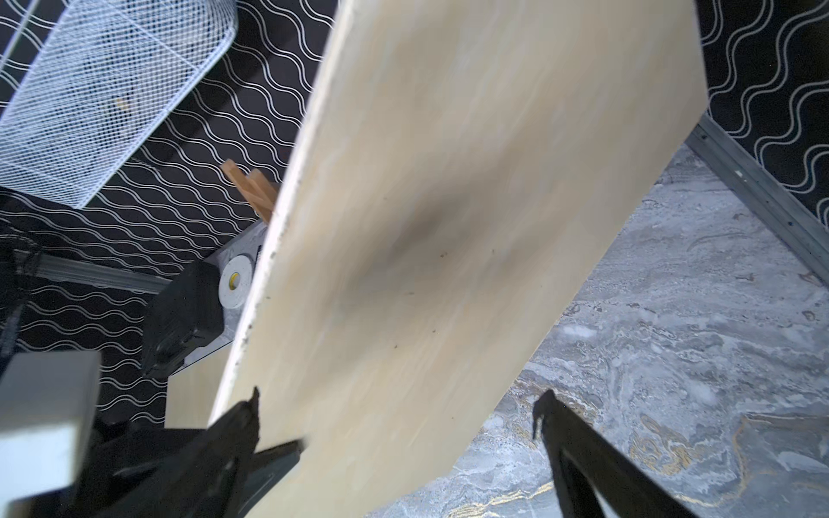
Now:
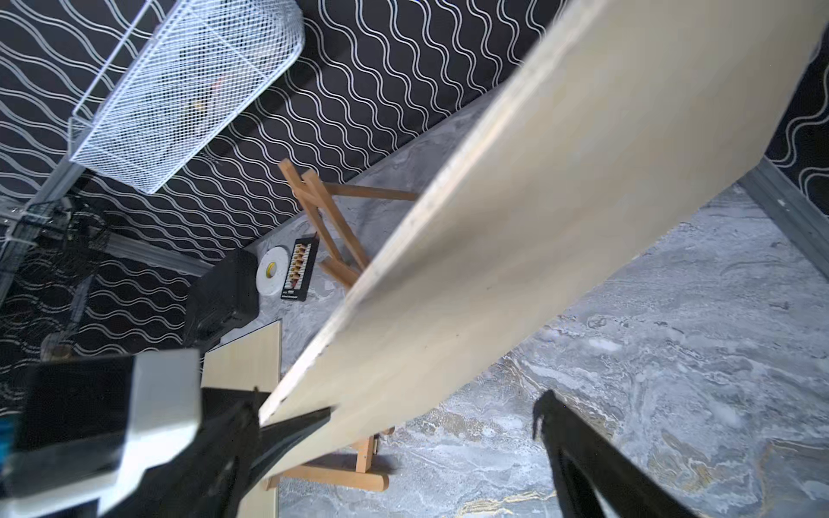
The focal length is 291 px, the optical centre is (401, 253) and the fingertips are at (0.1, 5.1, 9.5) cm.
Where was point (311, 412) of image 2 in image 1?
[272, 447]
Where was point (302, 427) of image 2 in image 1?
[262, 465]
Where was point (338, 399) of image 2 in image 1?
[303, 429]
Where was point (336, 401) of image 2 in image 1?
[302, 431]
